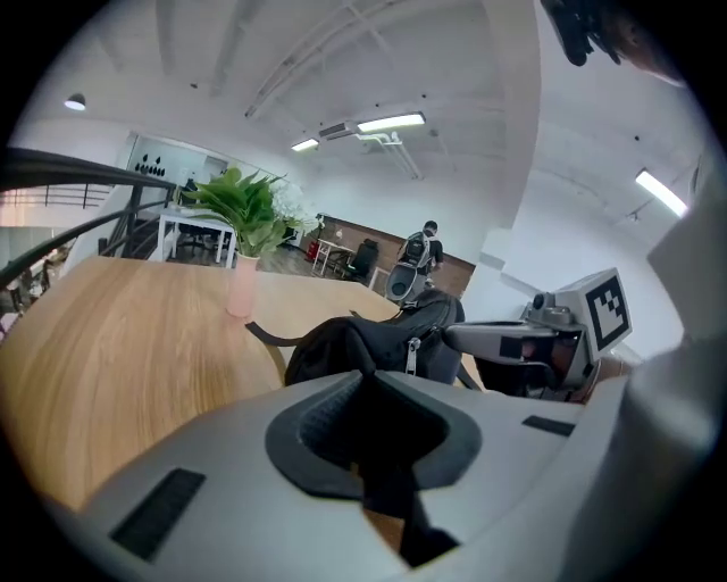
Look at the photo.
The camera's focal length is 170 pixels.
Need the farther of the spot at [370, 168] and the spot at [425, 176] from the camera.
the spot at [370, 168]

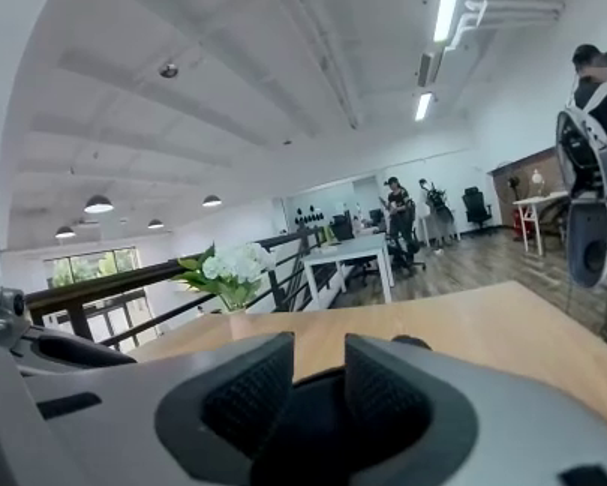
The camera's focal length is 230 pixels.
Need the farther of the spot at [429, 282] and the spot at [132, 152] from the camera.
the spot at [132, 152]

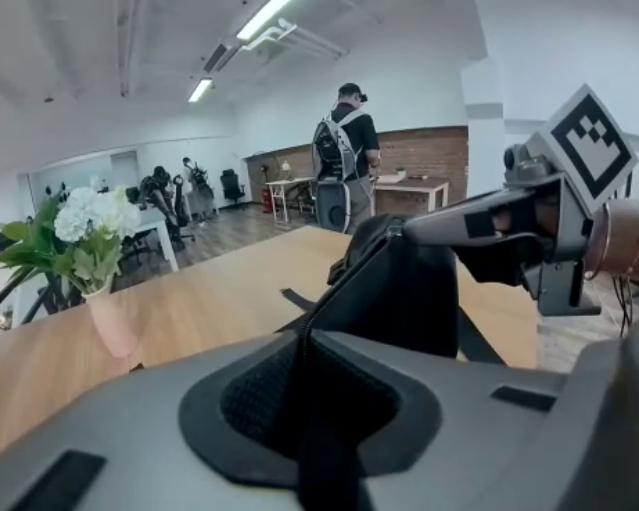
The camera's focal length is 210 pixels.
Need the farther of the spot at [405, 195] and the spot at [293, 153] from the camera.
the spot at [293, 153]

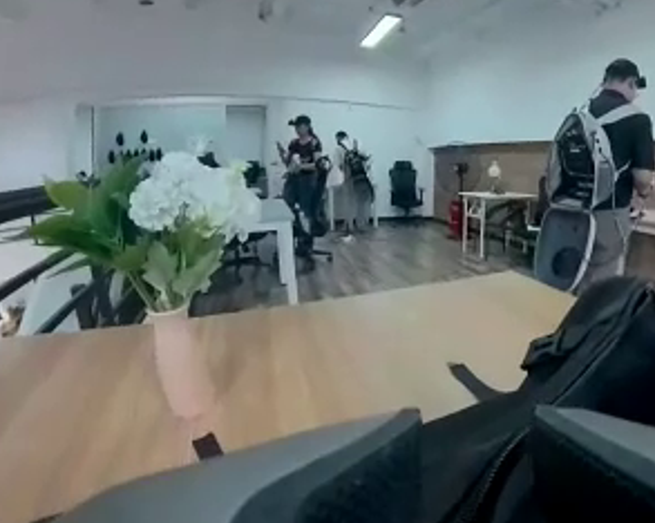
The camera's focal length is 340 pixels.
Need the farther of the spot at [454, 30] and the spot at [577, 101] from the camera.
the spot at [454, 30]

